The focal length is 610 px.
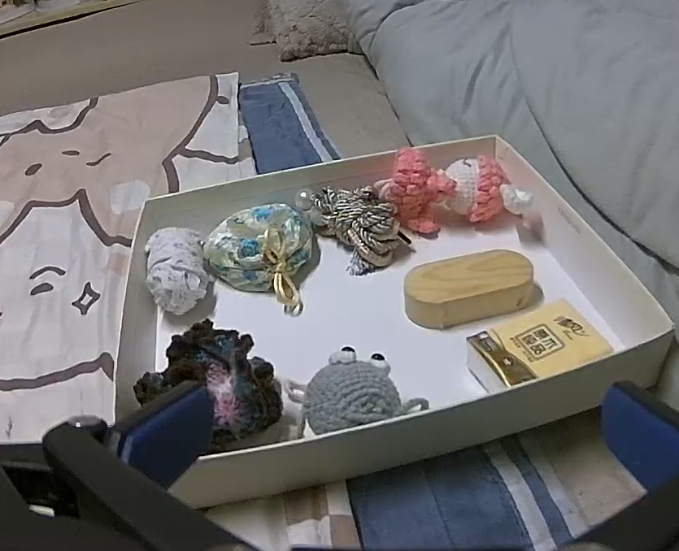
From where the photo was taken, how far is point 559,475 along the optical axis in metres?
0.311

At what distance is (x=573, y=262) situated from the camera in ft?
1.369

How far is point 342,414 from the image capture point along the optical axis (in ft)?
0.966

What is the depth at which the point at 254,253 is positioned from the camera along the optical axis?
0.449 m

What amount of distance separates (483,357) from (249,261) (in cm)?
18.5

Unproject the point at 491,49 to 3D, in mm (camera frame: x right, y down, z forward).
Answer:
(154, -233, 577)

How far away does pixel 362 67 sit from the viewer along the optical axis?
0.857 meters

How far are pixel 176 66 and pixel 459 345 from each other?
0.733 meters

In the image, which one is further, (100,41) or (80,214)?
(100,41)

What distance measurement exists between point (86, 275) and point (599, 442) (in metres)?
0.417

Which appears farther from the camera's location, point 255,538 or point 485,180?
point 485,180

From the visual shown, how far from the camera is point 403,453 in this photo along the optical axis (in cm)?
30.6

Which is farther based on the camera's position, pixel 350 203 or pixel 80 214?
pixel 80 214

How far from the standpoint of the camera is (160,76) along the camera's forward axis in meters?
0.880

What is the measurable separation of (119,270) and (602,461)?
0.395 meters

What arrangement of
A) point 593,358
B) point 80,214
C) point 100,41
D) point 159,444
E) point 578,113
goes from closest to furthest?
point 159,444 → point 593,358 → point 578,113 → point 80,214 → point 100,41

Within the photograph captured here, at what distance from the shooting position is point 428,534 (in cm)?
28.4

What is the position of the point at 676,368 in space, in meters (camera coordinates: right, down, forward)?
(0.194, 0.057, 0.309)

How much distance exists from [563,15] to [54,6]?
1.148 m

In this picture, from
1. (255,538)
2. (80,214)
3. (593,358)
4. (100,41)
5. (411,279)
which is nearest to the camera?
(255,538)

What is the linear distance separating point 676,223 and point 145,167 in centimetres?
51.1

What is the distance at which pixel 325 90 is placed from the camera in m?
0.794

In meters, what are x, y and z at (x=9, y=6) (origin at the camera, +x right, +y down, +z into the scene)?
(-0.802, -0.607, 1.169)
